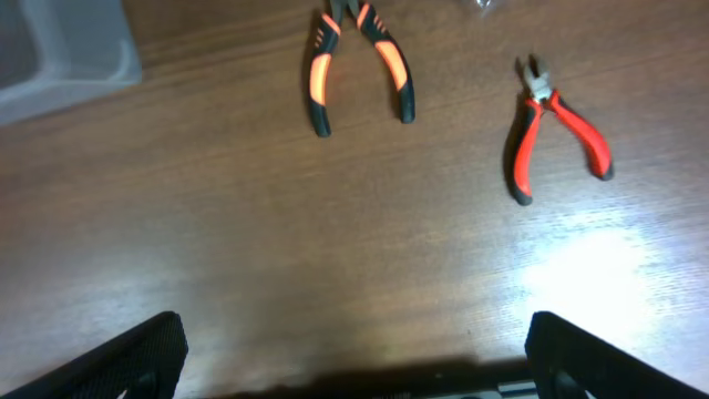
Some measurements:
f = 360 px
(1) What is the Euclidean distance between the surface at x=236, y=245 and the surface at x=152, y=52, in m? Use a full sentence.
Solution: The segment joining the surface at x=236, y=245 and the surface at x=152, y=52 has a length of 0.181 m.
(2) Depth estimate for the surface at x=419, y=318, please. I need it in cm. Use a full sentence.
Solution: The range from the camera to the surface at x=419, y=318 is 33.0 cm.
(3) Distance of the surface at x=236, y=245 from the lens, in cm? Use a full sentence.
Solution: The range from the camera to the surface at x=236, y=245 is 33.4 cm.
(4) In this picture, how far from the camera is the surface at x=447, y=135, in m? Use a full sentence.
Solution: Looking through the camera, the surface at x=447, y=135 is about 0.290 m away.
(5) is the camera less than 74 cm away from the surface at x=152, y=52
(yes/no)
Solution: Yes
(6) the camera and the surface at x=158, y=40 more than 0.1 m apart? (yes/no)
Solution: Yes
